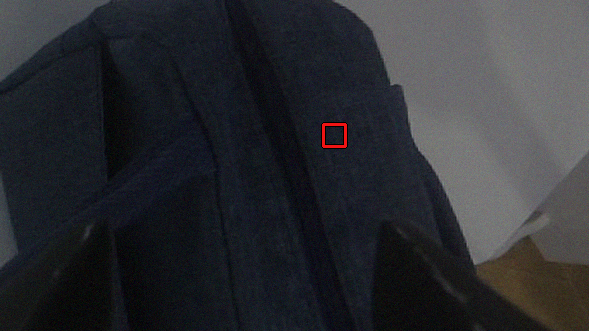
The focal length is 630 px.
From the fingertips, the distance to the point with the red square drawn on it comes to 10.4 centimetres.
